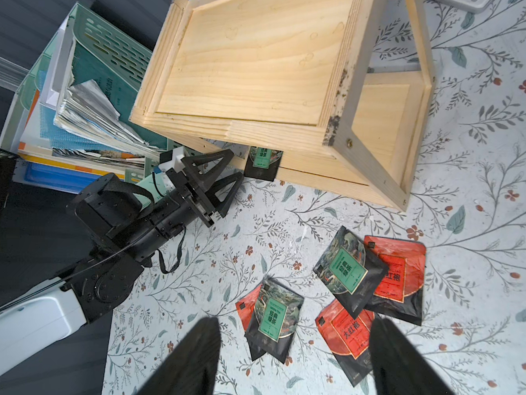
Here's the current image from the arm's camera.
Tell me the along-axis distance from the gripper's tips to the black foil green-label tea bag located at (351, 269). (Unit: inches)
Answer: about 8.4in
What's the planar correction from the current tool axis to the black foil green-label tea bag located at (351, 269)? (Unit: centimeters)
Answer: 7.3cm right, 17.7cm down
